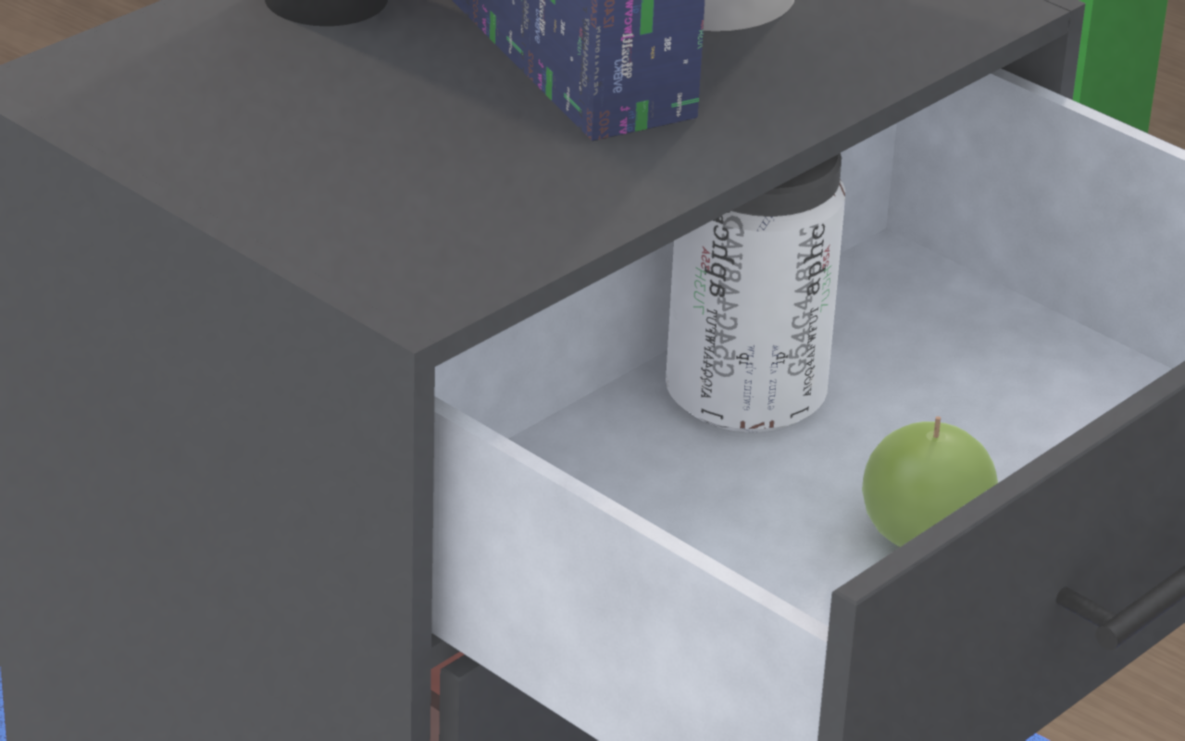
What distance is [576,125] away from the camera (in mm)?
1494

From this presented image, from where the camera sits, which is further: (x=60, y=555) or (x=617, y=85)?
(x=60, y=555)

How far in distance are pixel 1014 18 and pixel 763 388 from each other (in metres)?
0.224

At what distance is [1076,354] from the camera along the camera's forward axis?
5.367 feet

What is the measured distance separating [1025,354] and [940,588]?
15.06 inches

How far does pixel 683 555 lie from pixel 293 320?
20.7cm

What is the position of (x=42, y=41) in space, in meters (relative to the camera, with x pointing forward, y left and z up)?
(4.355, 0.730, 0.437)

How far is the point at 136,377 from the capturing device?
1.487 m

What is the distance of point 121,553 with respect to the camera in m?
1.557

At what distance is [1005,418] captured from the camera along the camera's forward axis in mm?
1586

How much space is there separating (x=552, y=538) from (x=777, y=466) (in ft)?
0.737

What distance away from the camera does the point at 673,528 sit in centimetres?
150.1

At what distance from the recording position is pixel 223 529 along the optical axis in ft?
4.871

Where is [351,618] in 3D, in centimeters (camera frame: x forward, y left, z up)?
(143.9, 10.6, -10.9)

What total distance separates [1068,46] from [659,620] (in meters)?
0.448

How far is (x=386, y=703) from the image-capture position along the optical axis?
144.6cm

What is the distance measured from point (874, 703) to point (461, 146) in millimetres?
349

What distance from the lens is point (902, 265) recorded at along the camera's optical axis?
1.700m

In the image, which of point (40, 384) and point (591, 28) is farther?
point (40, 384)

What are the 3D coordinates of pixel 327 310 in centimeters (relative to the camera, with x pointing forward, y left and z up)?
(136.2, 11.0, 2.5)
